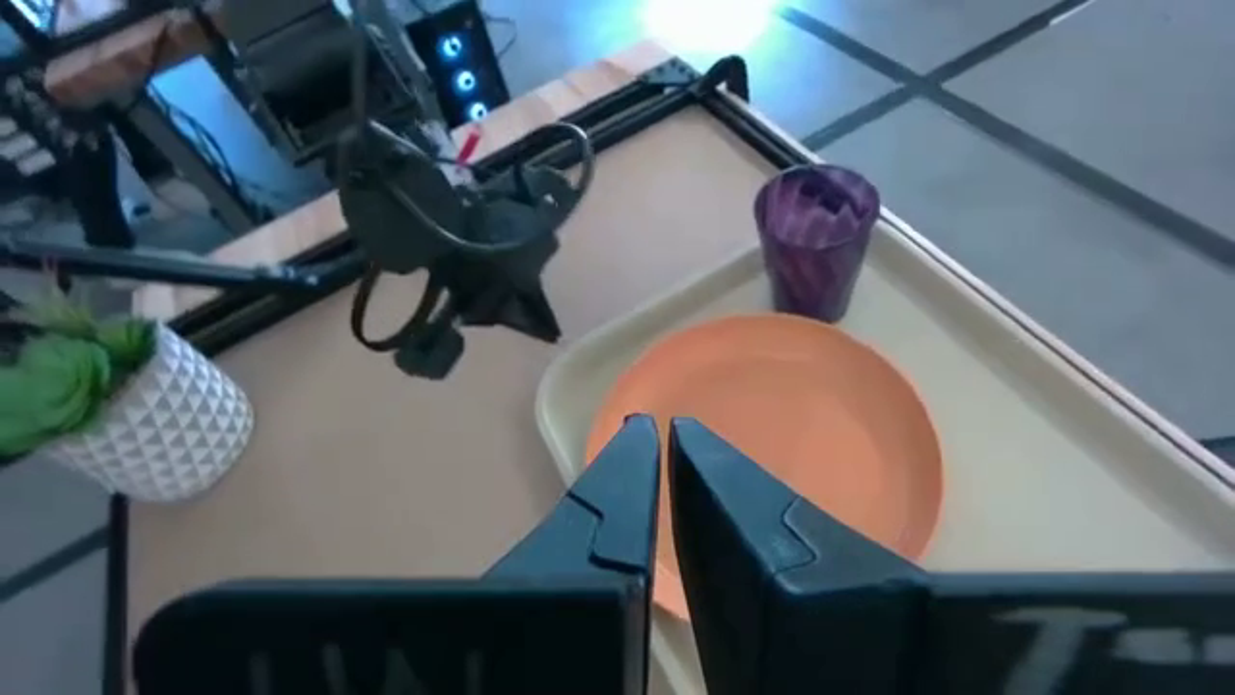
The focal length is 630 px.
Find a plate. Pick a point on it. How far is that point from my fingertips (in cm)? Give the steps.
Where the fingertips would meet: at (676, 452), depth ≈ 10.9 cm
Plate: at (792, 389), depth ≈ 50.3 cm
Ahead = object depth - fingertip depth = 50.3 - 10.9 = 39.4 cm
Right of the fingertips ≈ 13.1 cm
Down from the fingertips ≈ 1.7 cm
Total distance = √(ahead² + right² + down²) = √(39.4² + 13.1² + 1.7²) = 41.6 cm
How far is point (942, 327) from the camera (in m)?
0.510
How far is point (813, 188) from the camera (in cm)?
51.6
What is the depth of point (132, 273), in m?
0.594
